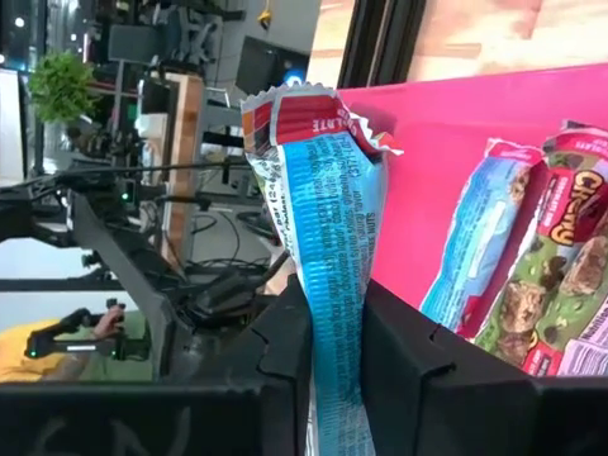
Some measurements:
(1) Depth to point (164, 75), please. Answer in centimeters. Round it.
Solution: Around 142cm.
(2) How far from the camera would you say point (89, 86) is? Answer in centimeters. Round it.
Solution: It's 129cm away.
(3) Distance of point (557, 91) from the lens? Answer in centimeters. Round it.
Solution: It's roughly 16cm from the lens.
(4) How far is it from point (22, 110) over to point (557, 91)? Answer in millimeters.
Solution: I get 5172mm.
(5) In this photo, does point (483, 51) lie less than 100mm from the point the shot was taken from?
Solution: No
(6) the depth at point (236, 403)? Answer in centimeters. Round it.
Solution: About 3cm.
